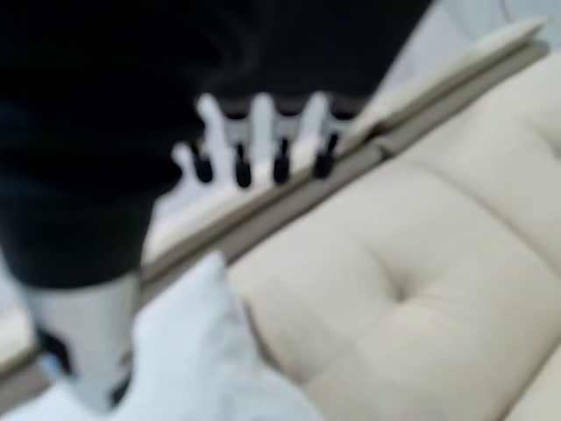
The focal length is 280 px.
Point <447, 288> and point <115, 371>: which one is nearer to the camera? point <115, 371>
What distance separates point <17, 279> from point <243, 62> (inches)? 2.8
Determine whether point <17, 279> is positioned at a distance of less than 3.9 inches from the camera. Yes.
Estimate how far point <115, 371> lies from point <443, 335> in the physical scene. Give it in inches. 14.1
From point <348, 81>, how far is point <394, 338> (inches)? 12.7
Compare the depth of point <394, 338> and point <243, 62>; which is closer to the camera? point <243, 62>
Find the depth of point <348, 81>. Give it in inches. 3.2
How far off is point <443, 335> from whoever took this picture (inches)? 12.8
